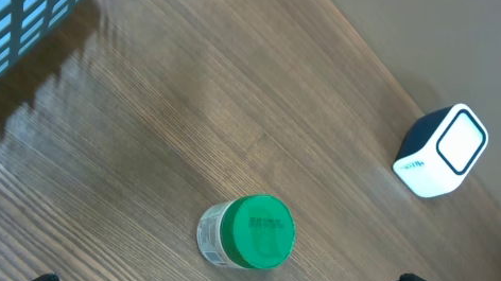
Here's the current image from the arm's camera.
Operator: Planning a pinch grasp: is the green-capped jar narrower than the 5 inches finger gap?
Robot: Yep
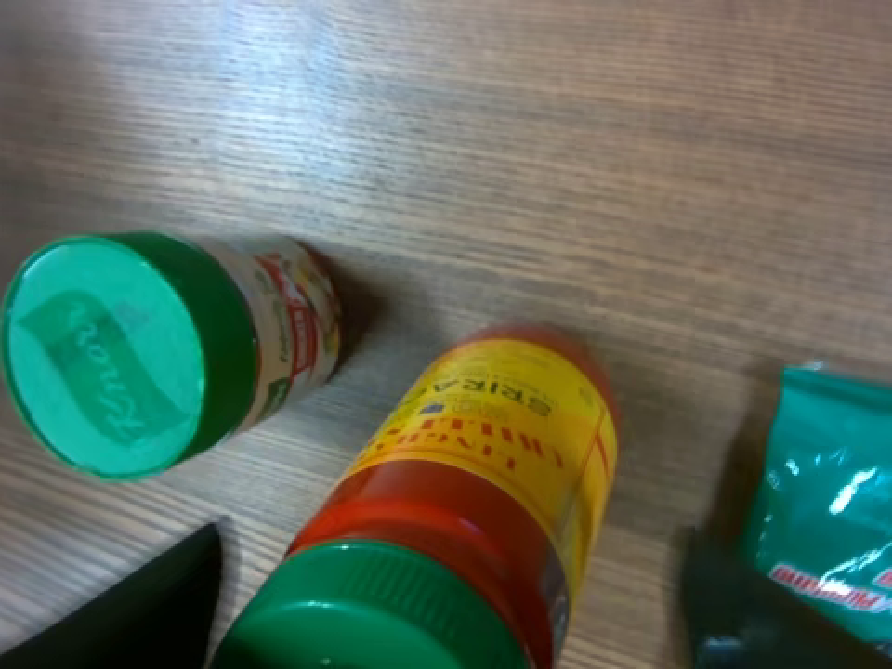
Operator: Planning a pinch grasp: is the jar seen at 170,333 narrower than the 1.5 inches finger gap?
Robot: Nope
